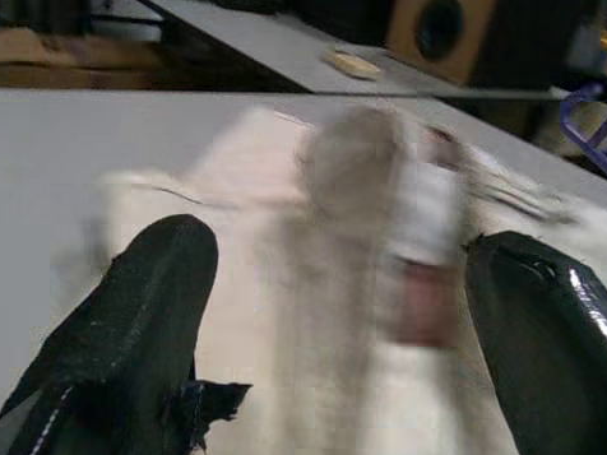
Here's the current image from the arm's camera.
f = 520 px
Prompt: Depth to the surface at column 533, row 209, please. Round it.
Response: Its depth is about 22 cm.

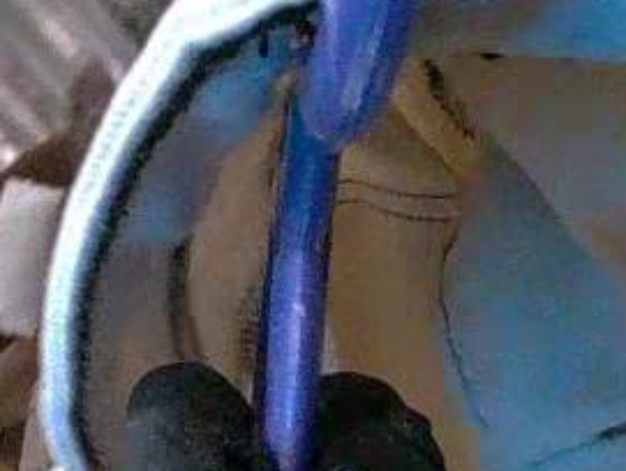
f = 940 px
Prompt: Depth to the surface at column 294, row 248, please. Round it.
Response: Its depth is about 9 cm.

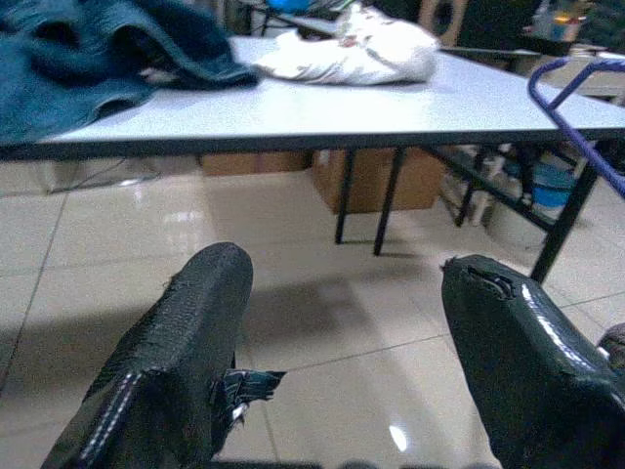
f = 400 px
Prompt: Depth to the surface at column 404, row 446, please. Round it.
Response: Its depth is about 88 cm.

